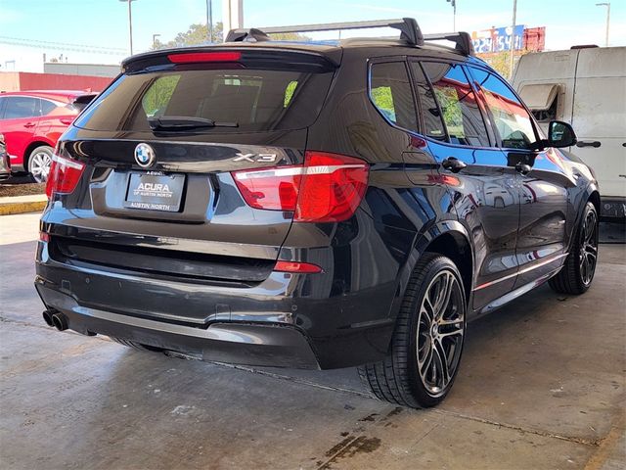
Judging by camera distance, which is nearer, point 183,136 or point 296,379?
point 183,136

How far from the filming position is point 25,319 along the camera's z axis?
4793 millimetres

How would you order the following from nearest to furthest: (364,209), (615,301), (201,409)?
1. (364,209)
2. (201,409)
3. (615,301)

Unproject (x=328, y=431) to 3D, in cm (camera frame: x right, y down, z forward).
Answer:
(7, 85, 312)

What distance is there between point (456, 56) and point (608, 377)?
6.30 feet

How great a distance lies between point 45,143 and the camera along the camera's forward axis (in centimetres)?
1253

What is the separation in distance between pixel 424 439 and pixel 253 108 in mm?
1567

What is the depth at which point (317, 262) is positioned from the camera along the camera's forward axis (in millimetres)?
2682

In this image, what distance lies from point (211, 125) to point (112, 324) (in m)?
0.92

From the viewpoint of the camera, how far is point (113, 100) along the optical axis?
3.34 meters

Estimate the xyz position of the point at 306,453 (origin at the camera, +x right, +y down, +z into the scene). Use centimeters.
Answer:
(-3, 89, 291)

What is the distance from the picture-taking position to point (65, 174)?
3184mm

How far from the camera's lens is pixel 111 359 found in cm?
402

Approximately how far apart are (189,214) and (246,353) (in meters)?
0.58

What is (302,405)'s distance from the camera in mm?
3385

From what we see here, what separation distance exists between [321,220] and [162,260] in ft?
2.17

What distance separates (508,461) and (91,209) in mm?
2001

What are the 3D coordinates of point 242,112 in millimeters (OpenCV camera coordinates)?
(-293, -506, 2955)

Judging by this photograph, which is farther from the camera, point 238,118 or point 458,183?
point 458,183

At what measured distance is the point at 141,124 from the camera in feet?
10.1

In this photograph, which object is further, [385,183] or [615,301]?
[615,301]

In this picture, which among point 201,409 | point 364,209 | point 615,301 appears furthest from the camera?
point 615,301

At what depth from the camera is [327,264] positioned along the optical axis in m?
2.70
